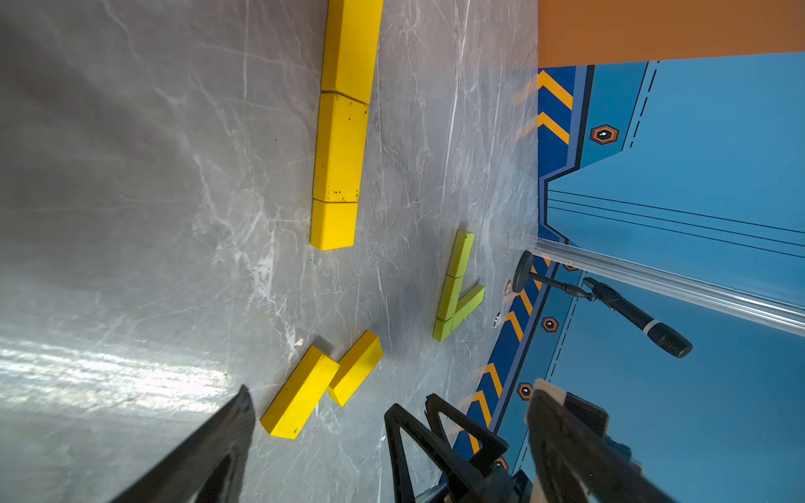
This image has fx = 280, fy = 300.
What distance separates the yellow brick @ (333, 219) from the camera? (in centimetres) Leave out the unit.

18.7

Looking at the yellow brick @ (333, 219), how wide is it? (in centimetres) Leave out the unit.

3.0

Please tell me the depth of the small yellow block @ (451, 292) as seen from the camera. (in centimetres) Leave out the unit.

39.1

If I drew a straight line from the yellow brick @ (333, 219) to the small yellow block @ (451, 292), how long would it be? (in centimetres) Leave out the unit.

24.8

